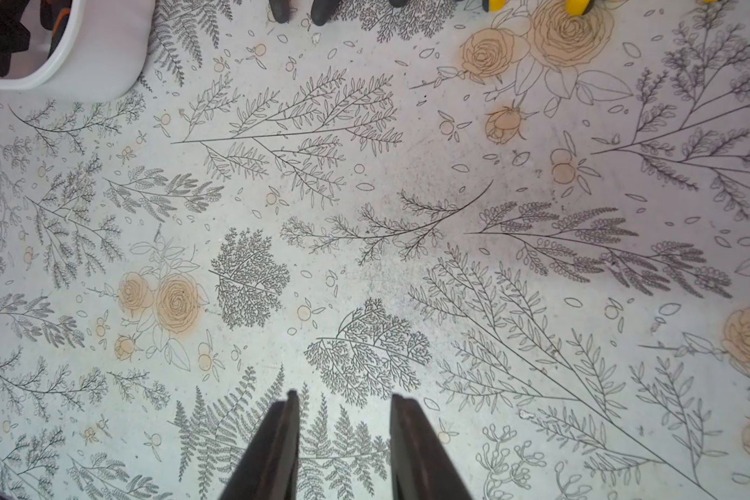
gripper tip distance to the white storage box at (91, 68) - 10.5 in
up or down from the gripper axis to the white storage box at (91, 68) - up
